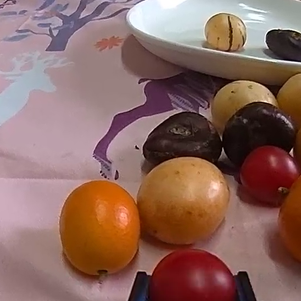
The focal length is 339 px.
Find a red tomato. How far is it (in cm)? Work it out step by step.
Position in the image: (193, 290)
Edge pixels: (149, 290), (236, 290)
Apparent size = 236 - 149 = 87 px
True size ~ 2.9 cm
Depth = focal length * true size / apparent size = 339 * 2.9 / 87 = 11.3 cm
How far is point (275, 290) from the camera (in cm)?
14.0
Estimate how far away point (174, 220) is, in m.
0.14
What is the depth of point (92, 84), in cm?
26.5
